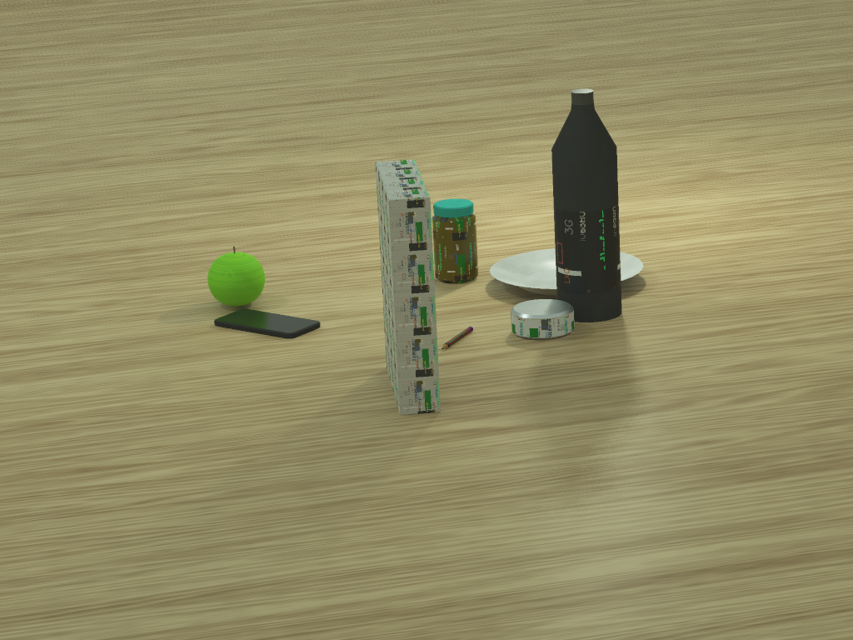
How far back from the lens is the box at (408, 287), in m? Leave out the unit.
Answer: 3.57
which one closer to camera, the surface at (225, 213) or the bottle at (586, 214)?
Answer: bottle at (586, 214)
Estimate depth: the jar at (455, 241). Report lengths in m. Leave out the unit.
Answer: 4.15
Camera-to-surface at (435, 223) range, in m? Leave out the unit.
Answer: 4.16
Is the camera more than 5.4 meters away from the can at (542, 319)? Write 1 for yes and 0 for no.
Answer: 0
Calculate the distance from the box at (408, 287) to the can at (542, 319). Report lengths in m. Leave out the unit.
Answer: 0.36
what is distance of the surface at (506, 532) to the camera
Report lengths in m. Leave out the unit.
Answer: 3.20
